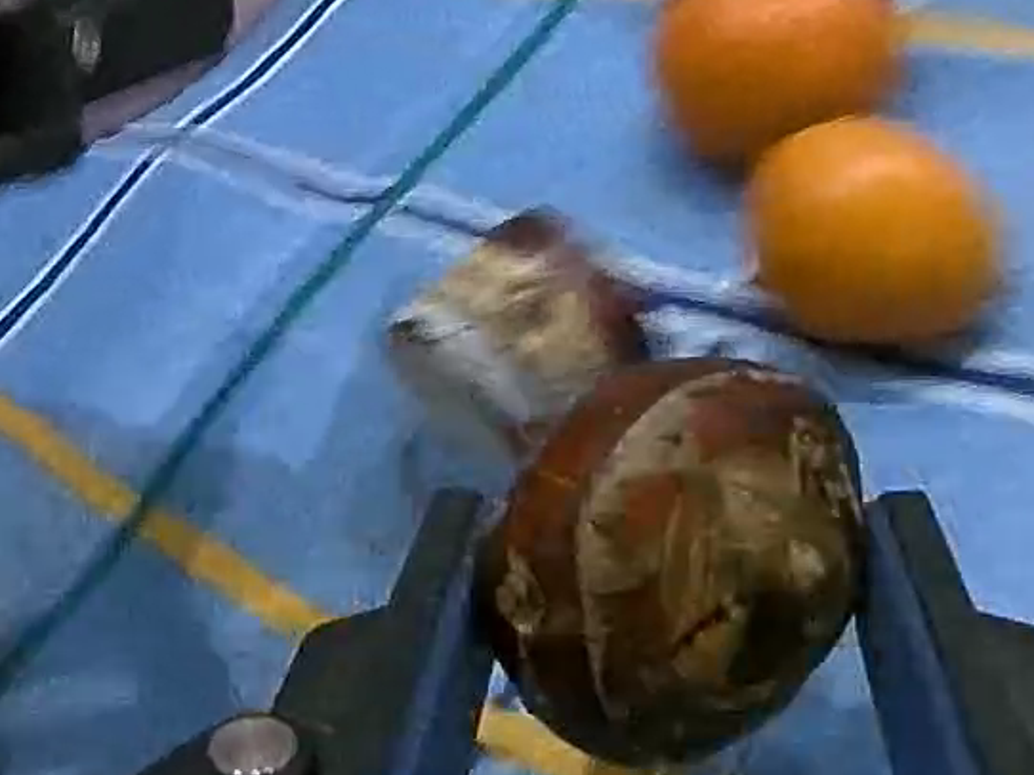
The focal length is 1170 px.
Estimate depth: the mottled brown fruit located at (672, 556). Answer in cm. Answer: 10.1 centimetres
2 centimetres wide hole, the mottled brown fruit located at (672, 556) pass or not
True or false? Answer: False
